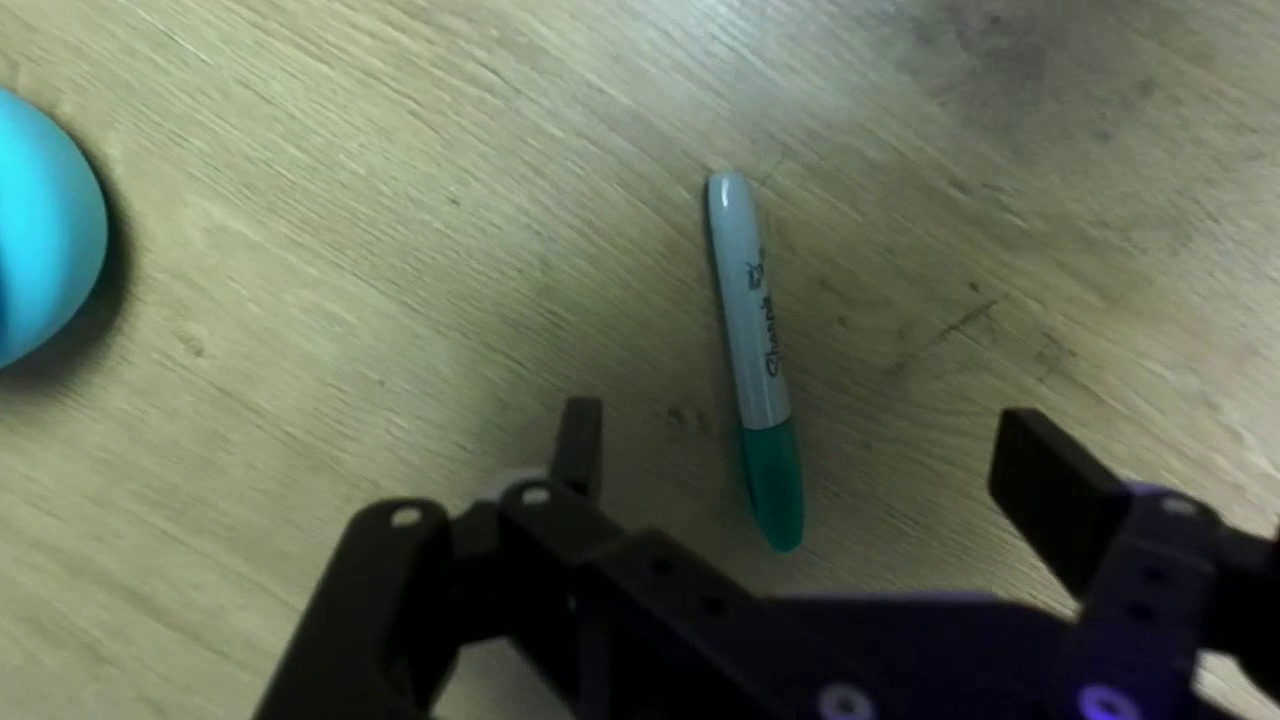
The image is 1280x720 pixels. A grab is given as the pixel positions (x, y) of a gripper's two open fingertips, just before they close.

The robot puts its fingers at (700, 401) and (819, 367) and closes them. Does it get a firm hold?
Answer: Yes

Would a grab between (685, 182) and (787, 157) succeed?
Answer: No

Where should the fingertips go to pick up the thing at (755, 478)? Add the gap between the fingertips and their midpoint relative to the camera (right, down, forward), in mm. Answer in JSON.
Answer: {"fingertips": [[702, 378], [811, 360]], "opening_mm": 39, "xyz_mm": [40, 3, 262]}

